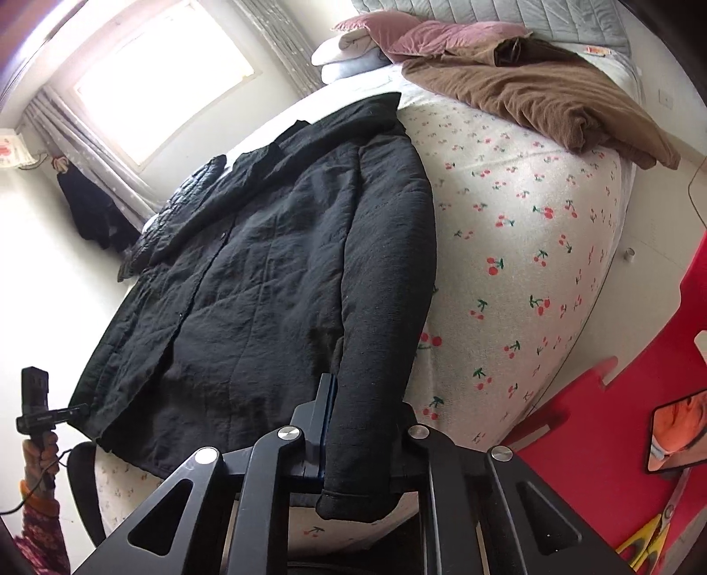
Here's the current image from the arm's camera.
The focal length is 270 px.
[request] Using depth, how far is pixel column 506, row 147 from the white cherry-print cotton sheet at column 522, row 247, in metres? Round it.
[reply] 0.16
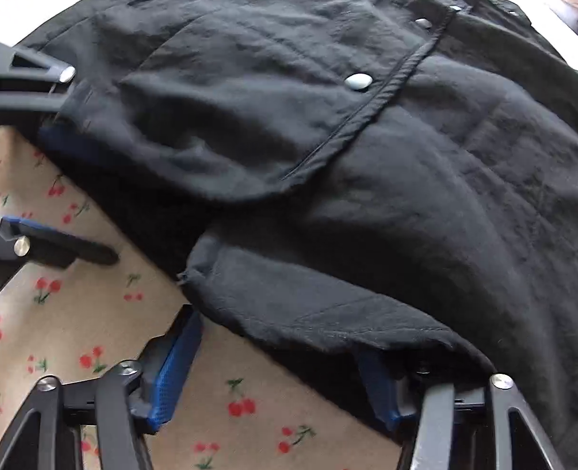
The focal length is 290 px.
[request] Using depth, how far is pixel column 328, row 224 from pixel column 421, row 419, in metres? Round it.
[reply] 0.08
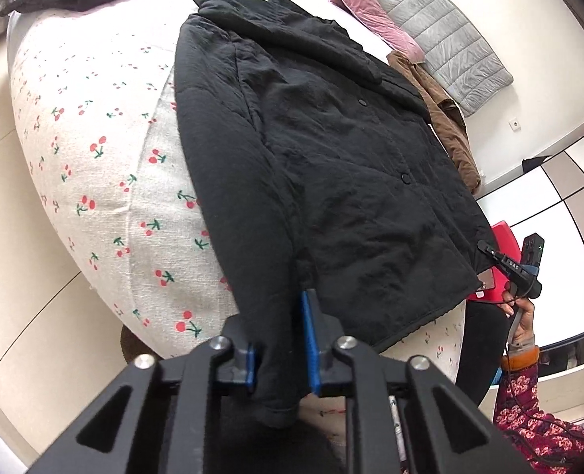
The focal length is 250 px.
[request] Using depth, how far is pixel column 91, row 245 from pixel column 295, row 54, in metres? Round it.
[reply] 0.35
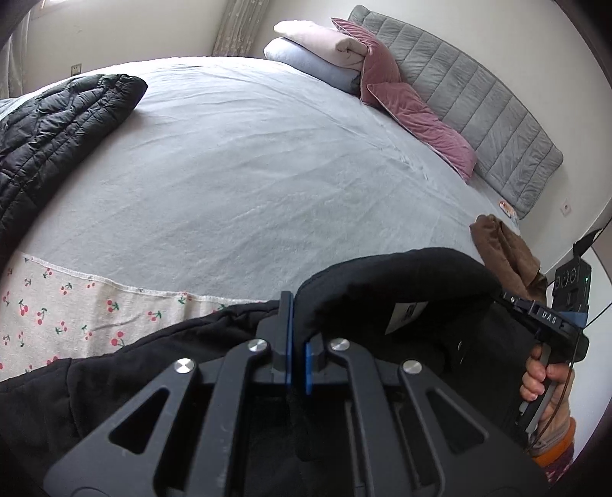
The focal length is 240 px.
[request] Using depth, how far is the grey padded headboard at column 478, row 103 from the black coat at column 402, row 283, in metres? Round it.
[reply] 1.56
